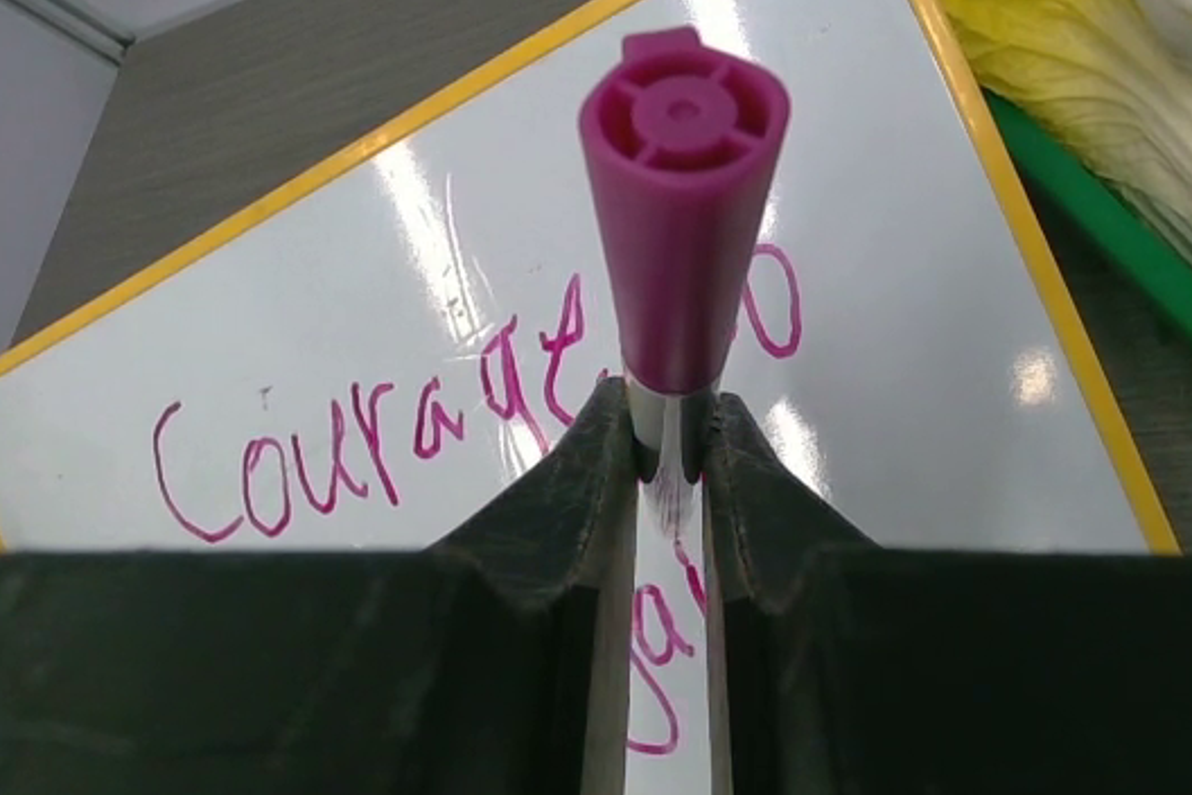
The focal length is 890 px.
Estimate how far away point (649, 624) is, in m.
0.230
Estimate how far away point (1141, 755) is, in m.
0.030
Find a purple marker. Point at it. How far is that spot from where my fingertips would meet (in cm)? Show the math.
Where the fingertips would meet: at (670, 410), depth ≈ 14.9 cm
Purple marker: at (680, 215), depth ≈ 6.2 cm
Forward = object depth − fingertip depth = 6.2 − 14.9 = -8.7 cm
Right of the fingertips ≈ 0.2 cm
Down from the fingertips ≈ -2.4 cm
Total distance = √(forward² + right² + down²) = √((-8.7)² + 0.2² + (-2.4)²) = 9.0 cm
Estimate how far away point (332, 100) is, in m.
0.569
